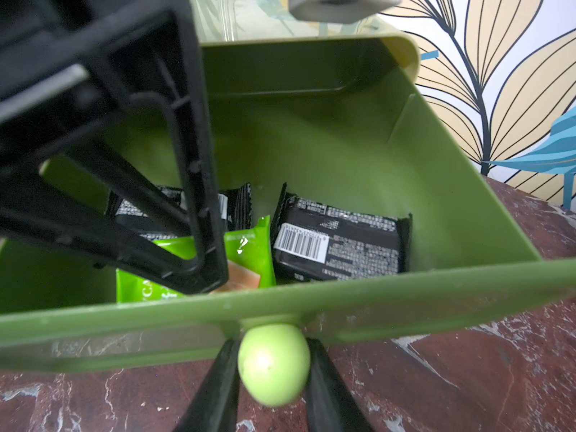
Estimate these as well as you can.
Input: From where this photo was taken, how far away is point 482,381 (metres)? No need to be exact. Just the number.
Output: 0.23
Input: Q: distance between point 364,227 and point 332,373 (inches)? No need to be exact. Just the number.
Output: 3
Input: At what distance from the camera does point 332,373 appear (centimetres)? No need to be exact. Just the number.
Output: 8
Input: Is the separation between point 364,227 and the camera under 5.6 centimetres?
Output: no
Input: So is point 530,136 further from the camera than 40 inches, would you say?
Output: no
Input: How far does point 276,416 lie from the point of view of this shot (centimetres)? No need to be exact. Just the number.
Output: 20
